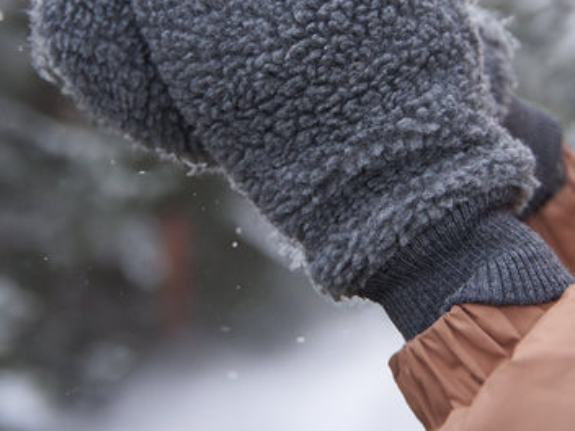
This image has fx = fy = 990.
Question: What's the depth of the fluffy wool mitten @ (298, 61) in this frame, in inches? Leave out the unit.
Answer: 16.4

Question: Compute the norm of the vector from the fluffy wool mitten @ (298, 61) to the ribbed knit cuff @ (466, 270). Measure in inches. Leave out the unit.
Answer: 4.5

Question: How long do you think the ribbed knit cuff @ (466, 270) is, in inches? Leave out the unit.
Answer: 3.3

